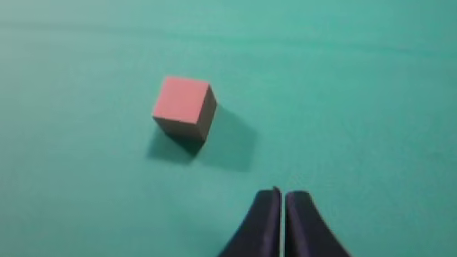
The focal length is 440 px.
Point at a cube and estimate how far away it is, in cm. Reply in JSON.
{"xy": [185, 108], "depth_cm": 28.2}
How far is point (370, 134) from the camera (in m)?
0.299
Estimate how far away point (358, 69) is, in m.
0.322
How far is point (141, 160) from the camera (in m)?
0.300
